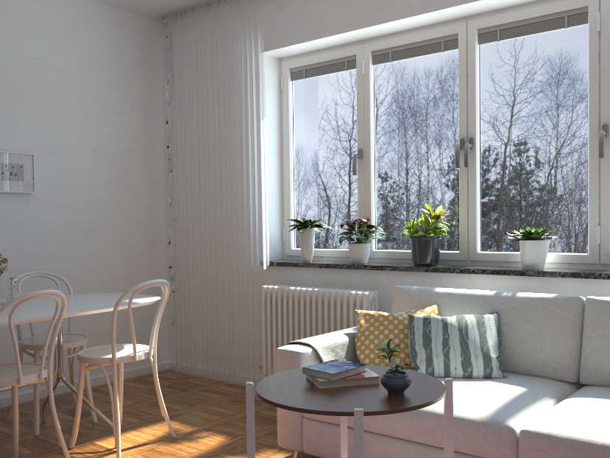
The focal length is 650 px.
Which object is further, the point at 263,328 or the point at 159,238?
the point at 159,238

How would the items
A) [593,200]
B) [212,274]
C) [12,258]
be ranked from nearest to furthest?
[593,200]
[12,258]
[212,274]

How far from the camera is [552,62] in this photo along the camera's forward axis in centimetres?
370

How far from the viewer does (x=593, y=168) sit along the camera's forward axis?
11.6 ft

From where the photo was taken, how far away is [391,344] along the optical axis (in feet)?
6.62

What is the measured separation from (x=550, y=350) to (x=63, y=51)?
12.6 feet

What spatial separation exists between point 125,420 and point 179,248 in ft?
5.22

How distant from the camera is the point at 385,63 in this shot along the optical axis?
440cm

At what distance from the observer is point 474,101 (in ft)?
13.0

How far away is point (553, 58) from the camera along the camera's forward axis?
12.1ft

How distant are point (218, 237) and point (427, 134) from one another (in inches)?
69.6

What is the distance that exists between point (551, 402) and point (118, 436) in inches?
83.4

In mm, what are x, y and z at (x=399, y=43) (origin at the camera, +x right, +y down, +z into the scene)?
(618, -1209, 4278)

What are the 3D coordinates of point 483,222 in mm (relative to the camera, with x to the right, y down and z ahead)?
(1084, -42, 3971)

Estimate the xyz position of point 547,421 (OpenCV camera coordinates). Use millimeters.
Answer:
(918, 730, 2455)

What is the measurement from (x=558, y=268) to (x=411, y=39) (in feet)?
5.63

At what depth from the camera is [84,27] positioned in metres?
4.90

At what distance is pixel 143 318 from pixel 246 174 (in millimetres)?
1522

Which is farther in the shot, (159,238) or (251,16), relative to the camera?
(159,238)

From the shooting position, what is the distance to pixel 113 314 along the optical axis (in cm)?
334

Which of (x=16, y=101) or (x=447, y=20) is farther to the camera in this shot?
(x=16, y=101)

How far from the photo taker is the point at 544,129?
3.73 meters

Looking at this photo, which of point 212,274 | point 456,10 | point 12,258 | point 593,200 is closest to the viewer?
point 593,200
